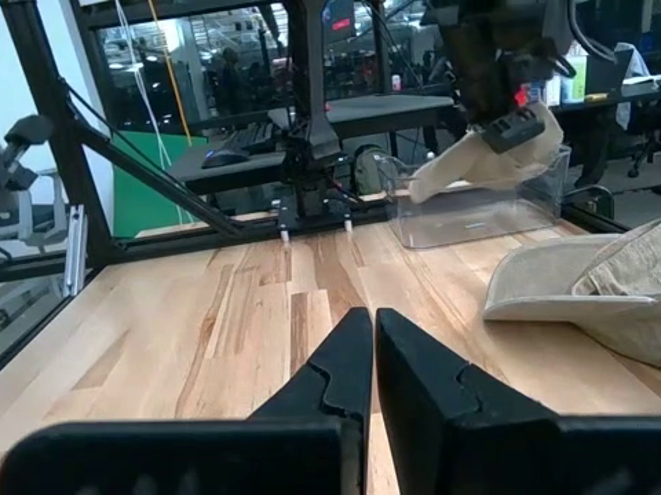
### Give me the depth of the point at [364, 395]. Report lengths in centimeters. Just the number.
6.4

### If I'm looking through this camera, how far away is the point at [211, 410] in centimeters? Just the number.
37.4

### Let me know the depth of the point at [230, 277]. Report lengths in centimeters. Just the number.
64.2

